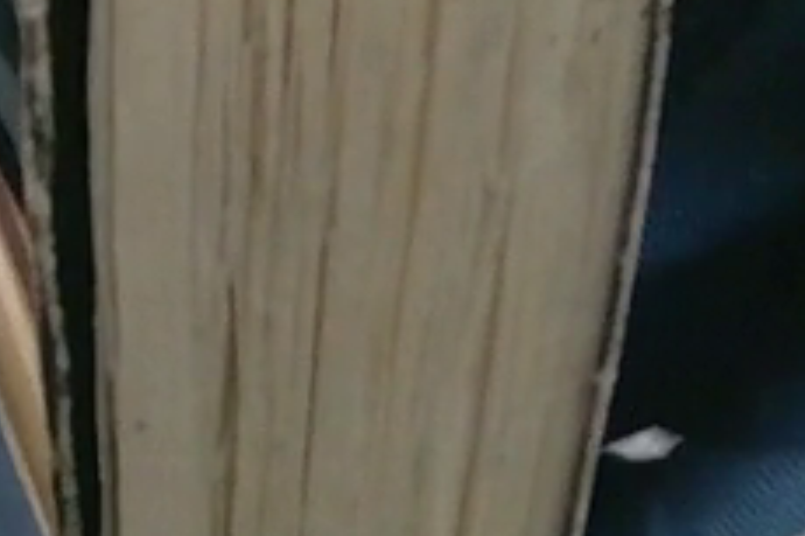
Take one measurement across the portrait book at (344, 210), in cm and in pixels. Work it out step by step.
Real span ≈ 2.3 cm
Edge pixels: (29, 210), (638, 210)
Span in the image = 638 - 29 = 609 px
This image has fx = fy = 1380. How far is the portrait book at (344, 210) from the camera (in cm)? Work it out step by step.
Depth = focal length × real span / span in the image = 1380 × 2.3 / 609 = 5.2 cm
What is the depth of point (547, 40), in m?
0.051
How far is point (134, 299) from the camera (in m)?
0.050
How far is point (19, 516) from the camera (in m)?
0.560
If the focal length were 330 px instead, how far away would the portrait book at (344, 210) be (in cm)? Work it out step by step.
Depth = focal length × real span / span in the image = 330 × 2.3 / 609 = 1.2 cm
